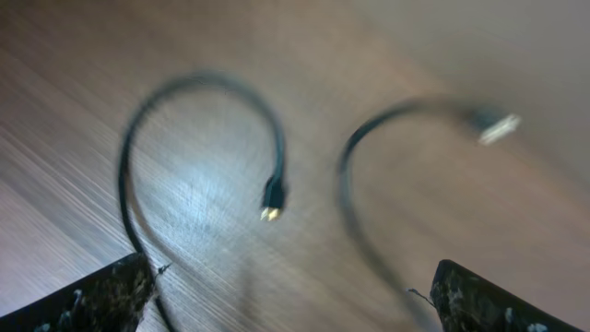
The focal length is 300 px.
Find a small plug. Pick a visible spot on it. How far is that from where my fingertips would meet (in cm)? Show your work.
Where the fingertips would meet: at (292, 272), depth ~ 9.5 cm
Small plug: at (275, 193), depth ~ 22.9 cm
Forward = object depth - fingertip depth = 22.9 - 9.5 = 13.4 cm
Right of the fingertips ~ -1.5 cm
Down from the fingertips ~ -1.4 cm
Distance = sqrt(forward**2 + right**2 + down**2) = sqrt(13.4**2 + (-1.5)**2 + (-1.4)**2) = 13.6 cm
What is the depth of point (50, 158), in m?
0.22
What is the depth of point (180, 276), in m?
0.21
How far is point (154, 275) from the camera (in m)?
0.21
